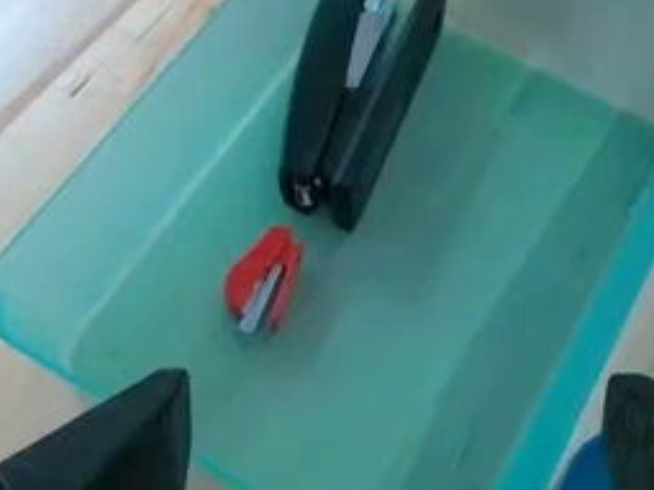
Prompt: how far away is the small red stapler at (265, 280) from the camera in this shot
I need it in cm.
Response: 32.5

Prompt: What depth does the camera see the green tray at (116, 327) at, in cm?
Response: 33.3

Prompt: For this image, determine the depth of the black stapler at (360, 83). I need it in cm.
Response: 35.9

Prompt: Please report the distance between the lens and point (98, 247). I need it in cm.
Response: 32.5

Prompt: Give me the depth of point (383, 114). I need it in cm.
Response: 35.6

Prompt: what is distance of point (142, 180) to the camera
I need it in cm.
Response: 33.1

